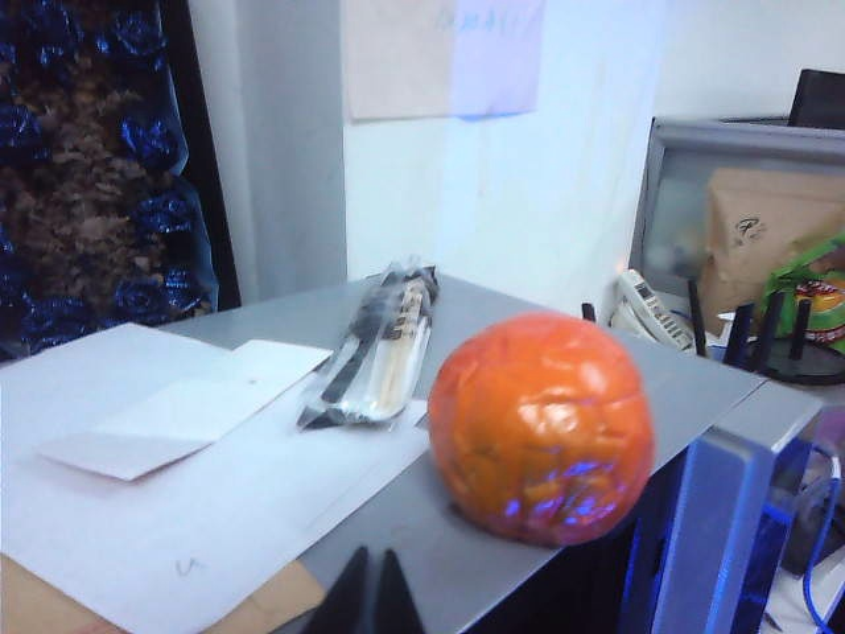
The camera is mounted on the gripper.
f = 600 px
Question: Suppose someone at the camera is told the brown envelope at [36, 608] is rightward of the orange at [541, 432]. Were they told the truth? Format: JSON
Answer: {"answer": "no"}

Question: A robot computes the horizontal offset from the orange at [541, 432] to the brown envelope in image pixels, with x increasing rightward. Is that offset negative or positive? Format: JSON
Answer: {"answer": "negative"}

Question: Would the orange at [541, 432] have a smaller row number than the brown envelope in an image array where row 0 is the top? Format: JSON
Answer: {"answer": "yes"}

